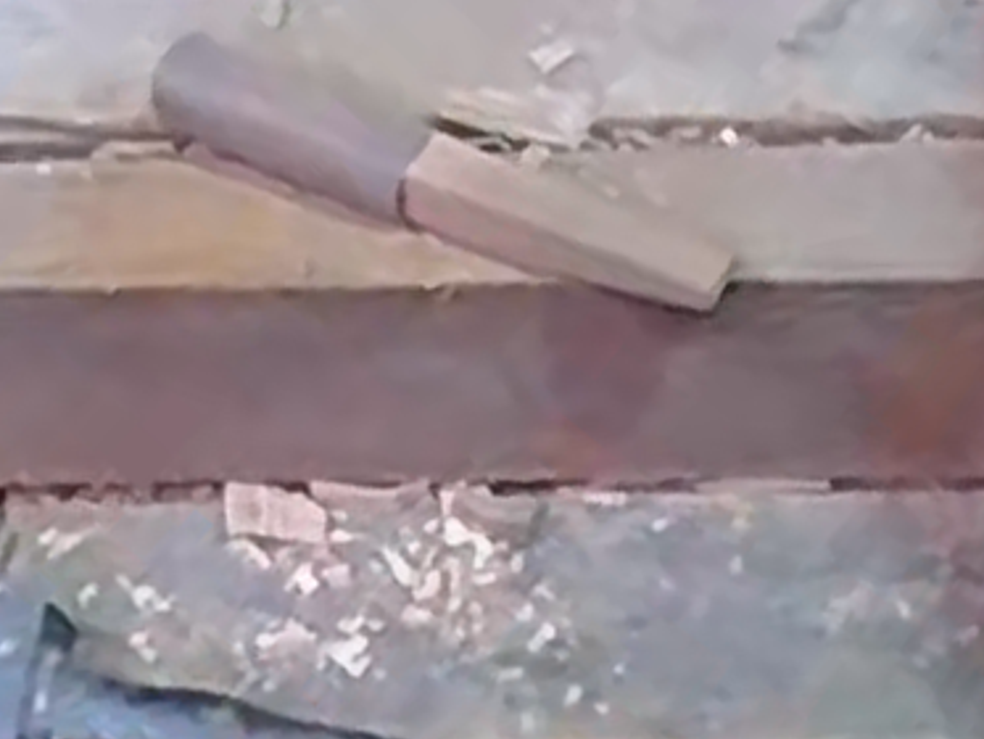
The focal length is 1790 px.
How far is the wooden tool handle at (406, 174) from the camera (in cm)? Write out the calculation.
Endpoints: (156, 64), (721, 299)
Physical size ≈ 21.5 cm
Apparent size = sqrt((721 - 156)^2 + (299 - 64)^2) = 612 px
Distance = focal length * physical size / apparent size = 1790 * 21.5 / 612 = 62.9 cm
